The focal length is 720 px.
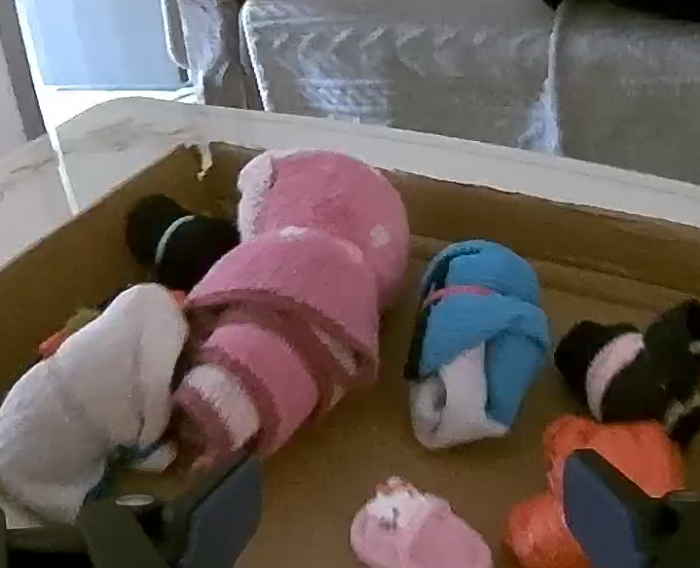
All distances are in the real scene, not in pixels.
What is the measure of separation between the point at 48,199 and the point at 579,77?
0.764 meters

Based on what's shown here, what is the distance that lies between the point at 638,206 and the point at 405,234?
6.37 inches

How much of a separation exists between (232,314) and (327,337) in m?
0.034

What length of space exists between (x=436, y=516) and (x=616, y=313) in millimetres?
139

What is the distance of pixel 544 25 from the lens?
3.301 ft

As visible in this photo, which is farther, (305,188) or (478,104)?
(478,104)

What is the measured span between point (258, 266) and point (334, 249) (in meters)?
0.028

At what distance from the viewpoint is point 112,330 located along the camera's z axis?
24.4 centimetres

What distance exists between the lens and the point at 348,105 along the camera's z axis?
1.230 meters

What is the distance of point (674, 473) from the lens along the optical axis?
0.618 feet

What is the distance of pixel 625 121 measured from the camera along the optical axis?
0.960 meters

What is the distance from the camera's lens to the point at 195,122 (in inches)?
22.19

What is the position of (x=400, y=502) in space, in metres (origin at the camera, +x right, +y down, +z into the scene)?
(0.014, 0.064, 0.207)

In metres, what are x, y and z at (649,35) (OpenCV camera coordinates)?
(0.417, -0.355, 0.917)

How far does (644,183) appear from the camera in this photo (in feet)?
1.325

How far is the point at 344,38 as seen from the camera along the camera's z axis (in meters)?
1.164

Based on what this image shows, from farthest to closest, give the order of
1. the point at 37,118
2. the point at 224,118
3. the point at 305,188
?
the point at 37,118
the point at 224,118
the point at 305,188

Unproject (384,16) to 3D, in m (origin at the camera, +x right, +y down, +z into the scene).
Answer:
(0.050, -0.440, 1.133)

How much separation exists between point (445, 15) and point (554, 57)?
0.676ft

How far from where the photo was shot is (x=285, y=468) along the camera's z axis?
25.3cm

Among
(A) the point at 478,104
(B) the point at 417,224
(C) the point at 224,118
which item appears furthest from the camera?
(A) the point at 478,104

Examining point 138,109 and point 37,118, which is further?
point 37,118

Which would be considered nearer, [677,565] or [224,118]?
[677,565]
